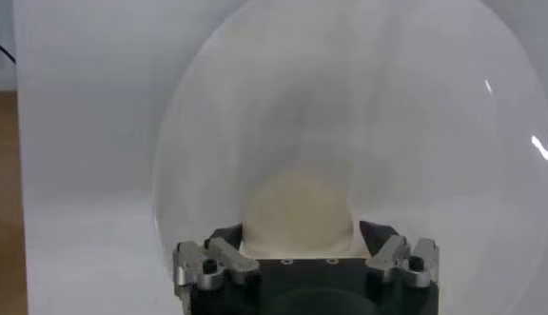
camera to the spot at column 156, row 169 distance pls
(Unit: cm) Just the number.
20.9
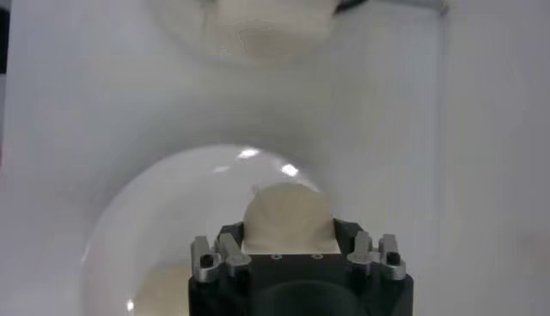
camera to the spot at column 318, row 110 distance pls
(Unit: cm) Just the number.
40.3
